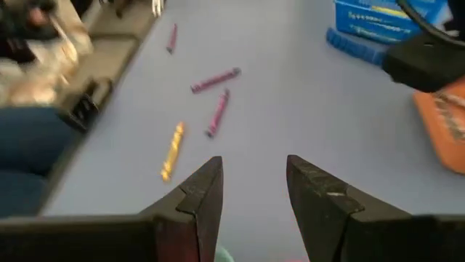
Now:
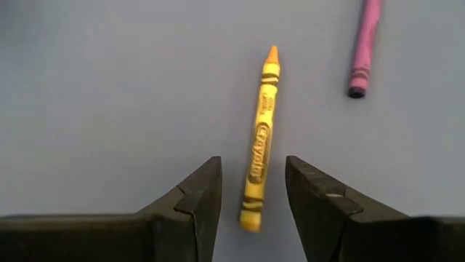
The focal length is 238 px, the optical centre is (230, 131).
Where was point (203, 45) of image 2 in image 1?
[160, 124]
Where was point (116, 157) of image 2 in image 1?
[127, 160]
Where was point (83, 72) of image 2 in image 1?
[122, 136]
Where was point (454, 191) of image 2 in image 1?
[245, 166]
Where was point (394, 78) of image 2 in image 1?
[229, 128]
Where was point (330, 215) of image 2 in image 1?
on the gripper
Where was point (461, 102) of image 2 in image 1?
[255, 135]
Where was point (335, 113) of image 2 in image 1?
[203, 142]
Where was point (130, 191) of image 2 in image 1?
[130, 170]
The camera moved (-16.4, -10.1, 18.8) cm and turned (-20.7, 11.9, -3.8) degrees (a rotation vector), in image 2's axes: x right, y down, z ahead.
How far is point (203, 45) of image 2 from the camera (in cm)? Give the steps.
In image 1: (160, 124)
Lens distortion: small
Corrected for the turn = (160, 124) rotated by (20.7, -11.9, 3.8) degrees = (96, 20)
Shift in x = 96 - 203 = -107 px
Pixels from centre = 96 - 230 = -134 px
Depth = (focal length · move right - pixels from centre · move ahead) / shift = (238 · (-16.4) - (-134) · 18.8) / (-107) = (-3903.2 - (-2519.2)) / (-107) = -1384 / (-107) = 12.9 cm
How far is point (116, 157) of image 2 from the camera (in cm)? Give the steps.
In image 1: (127, 160)
Lens distortion: small
Corrected for the turn = (127, 160) rotated by (20.7, -11.9, 3.8) degrees = (58, 61)
Shift in y = 61 - 157 = -96 px
Pixels from centre = 61 - 131 = -70 px
Depth = (focal length · move down - pixels from centre · move ahead) / shift = (238 · (-10.1) - (-70) · 18.8) / (-96) = (-2403.8 - (-1316)) / (-96) = -1087.8 / (-96) = 11.3 cm
